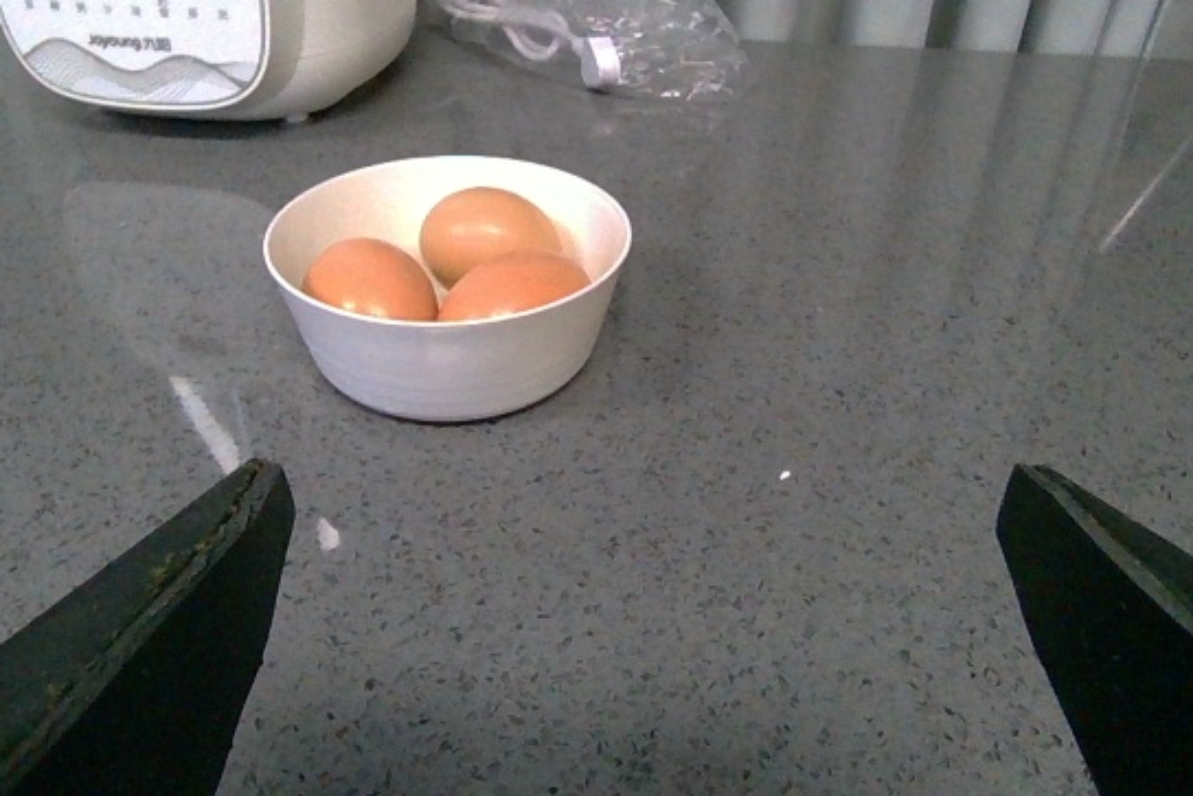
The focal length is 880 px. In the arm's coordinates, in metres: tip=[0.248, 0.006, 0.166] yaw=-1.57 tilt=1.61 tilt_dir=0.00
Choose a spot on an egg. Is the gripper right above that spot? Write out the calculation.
Egg: pixel (365, 275)
Going straight down, the gripper lands: below the image
Error right in the image ≈ -0.069 m
Error up in the image ≈ 0.161 m
Image right, in the arm's axes = (cos(yaw), sin(yaw)) = (cos(-1.57), sin(-1.57)) = (0.001, -1.000)
Image up, in the arm's axes = (-sin(yaw), cos(yaw)) = (1.000, 0.001)
Move = error right × image right + error up × image up = -0.069 × (0.001, -1.000) + 0.161 × (1.000, 0.001) = (0.161, 0.069) m
Goal = tip + move = (0.248, 0.006) + (0.161, 0.069) = (0.409, 0.075) m
Distance to move = √(0.161² + 0.069²) = 0.175 m
Lined up (within 0.02 m)? 0.175 ≥ 0.02, so no
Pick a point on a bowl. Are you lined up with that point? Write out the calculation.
Bowl: pixel (413, 369)
Going straight down, the gripper lands: below the image
Error right in the image ≈ -0.051 m
Error up in the image ≈ 0.132 m
Image right, in the arm's axes = (cos(yaw), sin(yaw)) = (cos(-1.57), sin(-1.57)) = (0.001, -1.000)
Image up, in the arm's axes = (-sin(yaw), cos(yaw)) = (1.000, 0.001)
Move = error right × image right + error up × image up = -0.051 × (0.001, -1.000) + 0.132 × (1.000, 0.001) = (0.132, 0.051) m
Goal = tip + move = (0.248, 0.006) + (0.132, 0.051) = (0.380, 0.057) m
Distance to move = √(0.132² + 0.051²) = 0.142 m
Lined up (within 0.02 m)? 0.142 ≥ 0.02, so no
